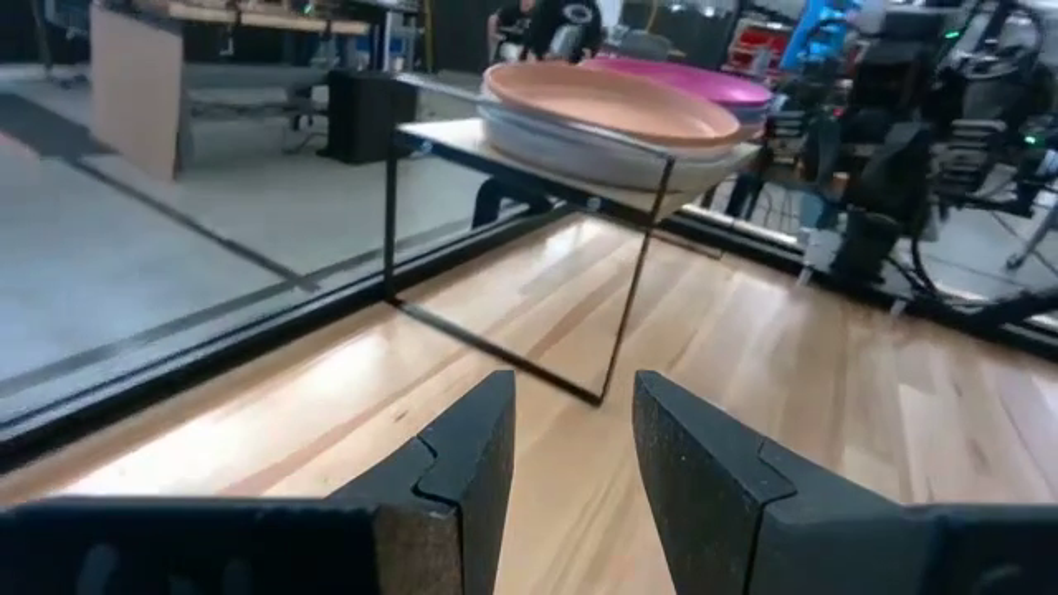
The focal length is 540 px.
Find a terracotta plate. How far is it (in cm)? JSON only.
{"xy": [619, 101], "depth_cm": 45.0}
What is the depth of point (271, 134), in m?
3.969
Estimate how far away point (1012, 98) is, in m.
0.448
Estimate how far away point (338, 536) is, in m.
0.034
